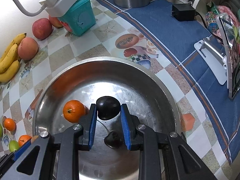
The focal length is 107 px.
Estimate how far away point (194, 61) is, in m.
0.163
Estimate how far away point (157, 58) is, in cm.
18.3
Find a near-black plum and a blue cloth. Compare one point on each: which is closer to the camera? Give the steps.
Near-black plum: pixel (108, 110), depth ~ 11.2 cm
Blue cloth: pixel (169, 29), depth ~ 20.7 cm
Comparison: 11.2 < 20.7
Closer: near-black plum
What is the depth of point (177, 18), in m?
0.214
